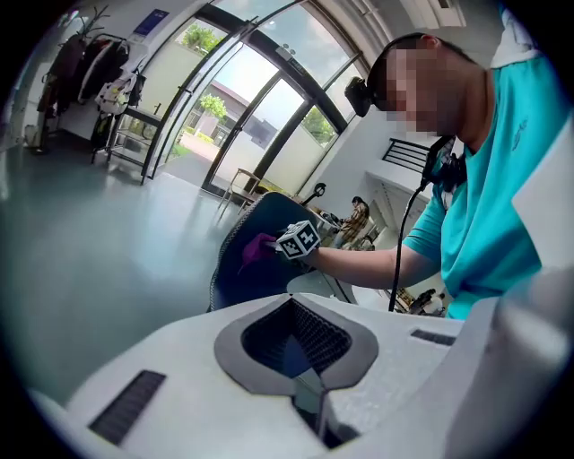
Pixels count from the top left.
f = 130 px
| viewer distance to the chair at (236, 274) | 1.6 ft. |
| viewer distance to the surface at (226, 202) | 7.8 ft. |
| viewer distance to the surface at (175, 254) | 2.9 ft. |
| viewer distance to the surface at (184, 194) | 5.3 ft. |
